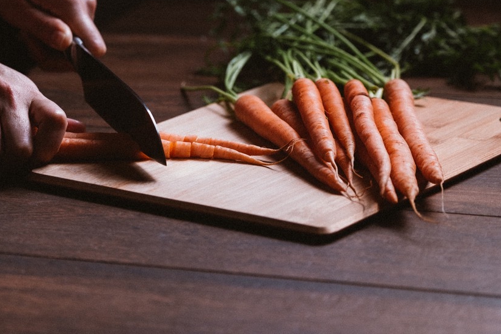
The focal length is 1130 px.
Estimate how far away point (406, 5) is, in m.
1.458
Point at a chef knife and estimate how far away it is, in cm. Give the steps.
Pixel: (115, 101)
Edges: (70, 47), (164, 164)
Span in the image = sqrt((164 - 70)^2 + (164 - 47)^2) = 150 px
Actual span ≈ 13.5 cm
Depth = focal length * actual span / span in the image = 1130 * 13.5 / 150 = 101.7 cm
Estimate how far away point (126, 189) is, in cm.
93.2
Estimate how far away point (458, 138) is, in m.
1.041
